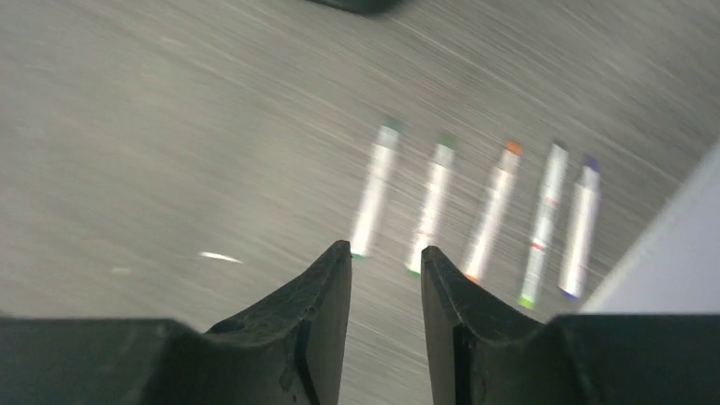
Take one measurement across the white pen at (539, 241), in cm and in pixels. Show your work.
True span ≈ 13.4 cm
Endpoints: (526, 306), (561, 143)
Apparent span = √((561 − 526)² + (306 − 143)²) = 167 px
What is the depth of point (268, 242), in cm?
32.7
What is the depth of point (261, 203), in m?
0.317
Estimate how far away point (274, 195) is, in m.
0.314
